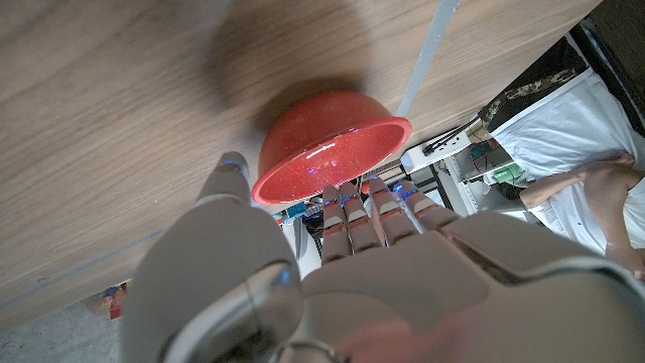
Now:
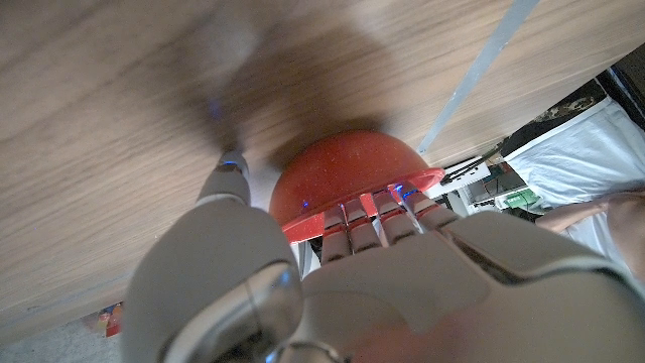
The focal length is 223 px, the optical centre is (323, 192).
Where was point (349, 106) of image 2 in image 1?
[323, 64]
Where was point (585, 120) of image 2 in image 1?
[566, 92]
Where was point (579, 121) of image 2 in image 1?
[561, 93]
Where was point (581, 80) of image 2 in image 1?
[543, 44]
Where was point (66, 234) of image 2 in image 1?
[77, 191]
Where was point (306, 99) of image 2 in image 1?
[284, 55]
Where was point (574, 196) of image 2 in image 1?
[555, 167]
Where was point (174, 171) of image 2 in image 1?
[172, 127]
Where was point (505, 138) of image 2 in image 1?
[484, 108]
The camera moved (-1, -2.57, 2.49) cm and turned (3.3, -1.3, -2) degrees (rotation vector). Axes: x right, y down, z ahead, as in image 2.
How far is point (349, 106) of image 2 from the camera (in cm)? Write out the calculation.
Same point in image 1: (323, 64)
Lens distortion: small, but non-square pixels can throw off triangulation
Depth by eye ~ 14.3 cm
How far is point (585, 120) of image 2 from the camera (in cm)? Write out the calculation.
Same point in image 1: (566, 92)
Lens distortion: small, but non-square pixels can throw off triangulation
Depth by eye ~ 85.9 cm
